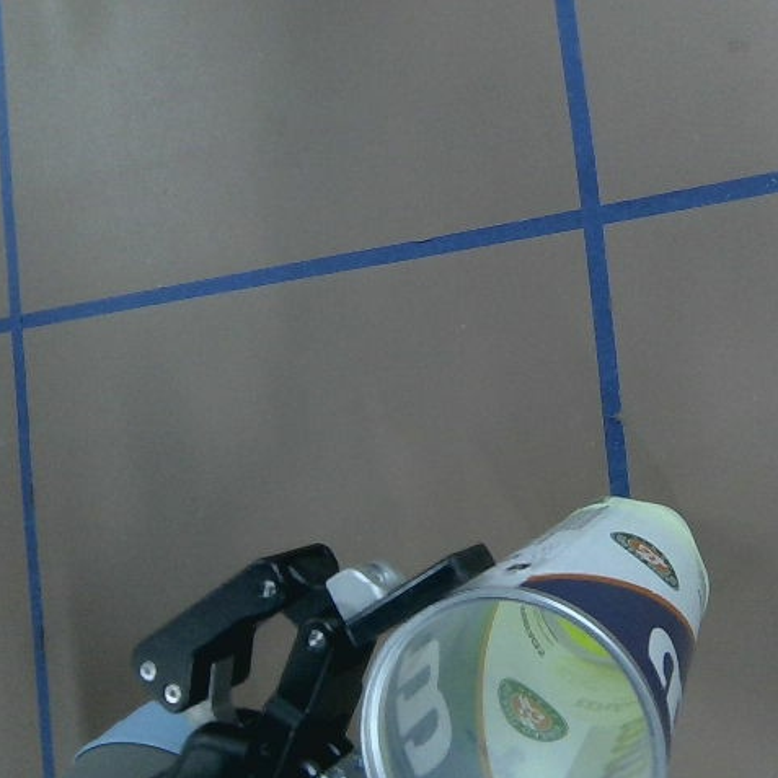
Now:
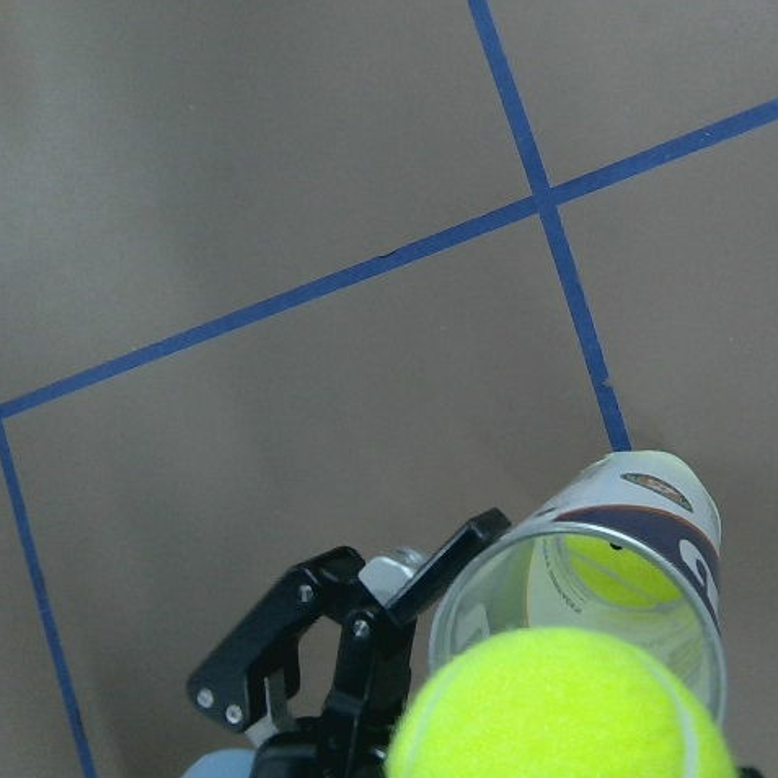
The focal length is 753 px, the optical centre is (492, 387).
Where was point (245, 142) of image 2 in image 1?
[305, 100]
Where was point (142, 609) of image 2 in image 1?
[121, 542]
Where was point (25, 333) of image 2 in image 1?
[59, 249]
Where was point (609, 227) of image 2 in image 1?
[652, 257]
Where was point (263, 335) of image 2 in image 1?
[286, 297]
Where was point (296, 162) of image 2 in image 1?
[351, 130]
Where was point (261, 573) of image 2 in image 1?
[240, 533]
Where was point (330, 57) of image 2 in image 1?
[405, 29]
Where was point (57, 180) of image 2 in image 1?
[117, 103]
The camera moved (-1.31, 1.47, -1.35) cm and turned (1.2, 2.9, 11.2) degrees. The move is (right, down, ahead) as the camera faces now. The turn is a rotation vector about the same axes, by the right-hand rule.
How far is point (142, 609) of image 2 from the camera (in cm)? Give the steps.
In image 1: (121, 542)
Lens distortion: small
Corrected for the turn = (121, 542) rotated by (-1.2, -2.9, -11.2) degrees = (111, 638)
Shift in x = 111 − 142 = -31 px
Pixels from centre = 111 − 492 = -381 px
Depth = (focal length × move right − pixels from centre × move ahead) ÷ shift = (753 × (-1.31) − (-381) × (-1.35)) ÷ (-31) = (-986.43 − 514.35) ÷ (-31) = -1500.78 ÷ (-31) = 48.4 cm
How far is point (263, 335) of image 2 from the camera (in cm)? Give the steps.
In image 1: (286, 297)
Lens distortion: small
Corrected for the turn = (286, 297) rotated by (-1.2, -2.9, -11.2) degrees = (233, 358)
Shift in x = 233 − 263 = -30 px
Pixels from centre = 233 − 492 = -259 px
Depth = (focal length × move right − pixels from centre × move ahead) ÷ shift = (753 × (-1.31) − (-259) × (-1.35)) ÷ (-30) = (-986.43 − 349.65) ÷ (-30) = -1336.08 ÷ (-30) = 44.5 cm
